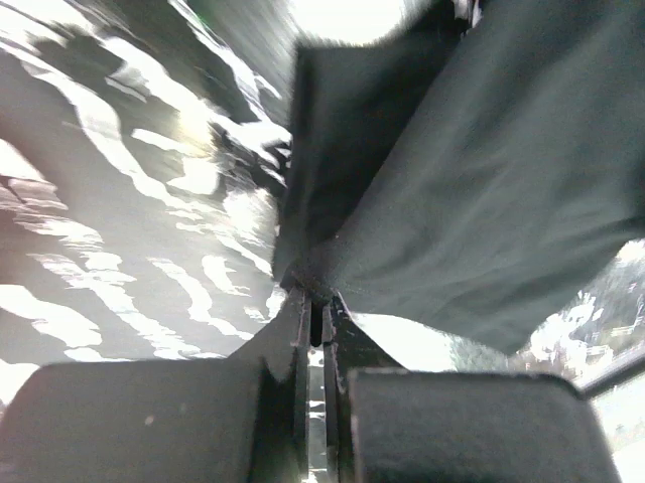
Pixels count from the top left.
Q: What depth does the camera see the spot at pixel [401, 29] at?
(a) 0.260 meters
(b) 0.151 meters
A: b
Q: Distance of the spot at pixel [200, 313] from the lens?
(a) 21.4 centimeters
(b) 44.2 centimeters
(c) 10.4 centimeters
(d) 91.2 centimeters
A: a
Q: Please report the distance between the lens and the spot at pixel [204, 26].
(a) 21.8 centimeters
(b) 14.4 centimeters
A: b
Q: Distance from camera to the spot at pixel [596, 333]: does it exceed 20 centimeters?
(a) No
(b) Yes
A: b
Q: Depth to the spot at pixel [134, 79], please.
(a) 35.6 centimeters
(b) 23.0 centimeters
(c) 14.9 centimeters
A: c
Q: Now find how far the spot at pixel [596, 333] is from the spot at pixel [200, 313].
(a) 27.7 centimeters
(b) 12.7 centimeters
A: a
